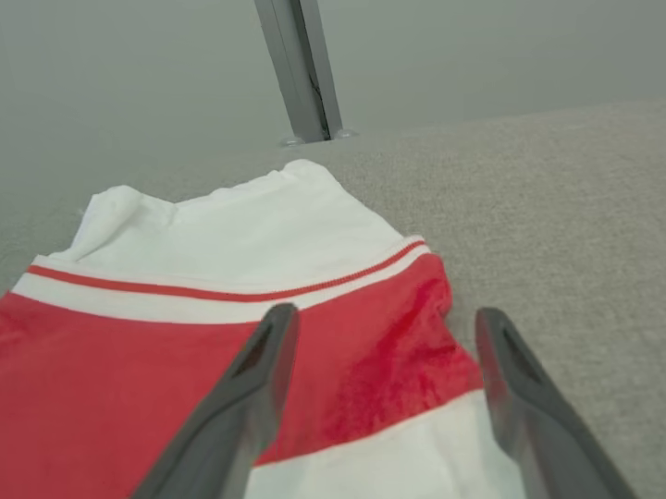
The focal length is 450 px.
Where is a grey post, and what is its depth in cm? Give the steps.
Position in the image: (291, 51)
Edges: (271, 58), (326, 44)
Apparent size = √((326 - 271)² + (58 - 44)²) = 57 px
Actual size ≈ 6.5 cm
Distance = focal length × actual size / apparent size = 450 × 6.5 / 57 = 51.3 cm
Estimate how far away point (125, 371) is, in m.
0.148
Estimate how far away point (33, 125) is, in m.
0.549
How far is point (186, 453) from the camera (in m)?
0.068
